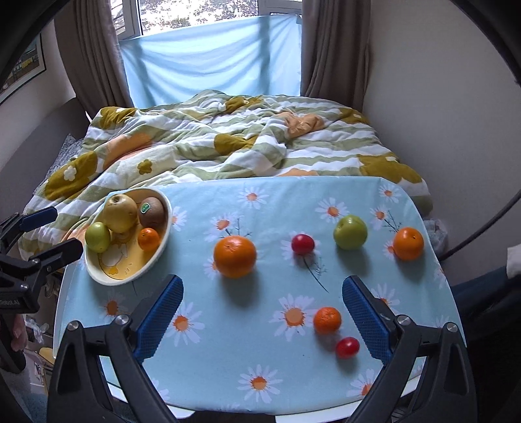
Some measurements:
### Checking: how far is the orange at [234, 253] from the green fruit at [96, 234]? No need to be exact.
The distance is about 25 cm.

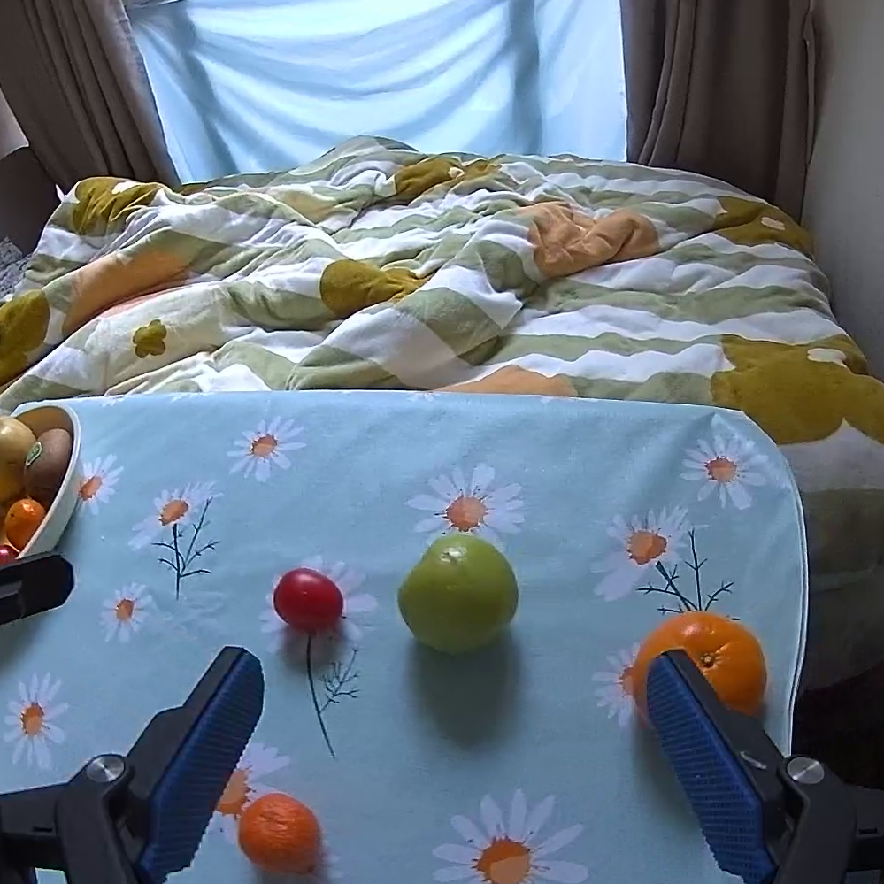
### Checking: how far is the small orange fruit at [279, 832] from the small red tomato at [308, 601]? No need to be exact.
The distance is about 11 cm.

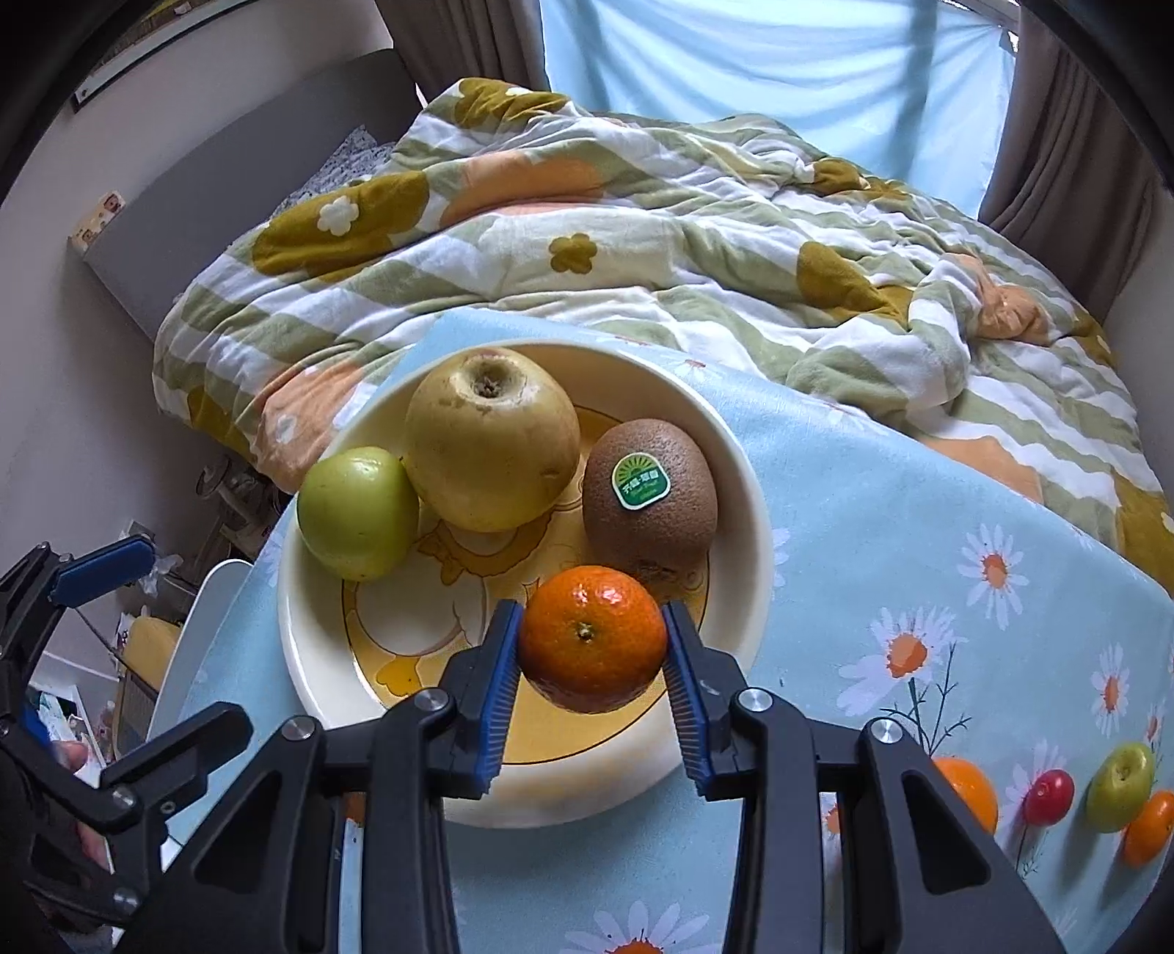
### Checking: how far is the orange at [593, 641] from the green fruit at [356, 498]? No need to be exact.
The distance is about 11 cm.

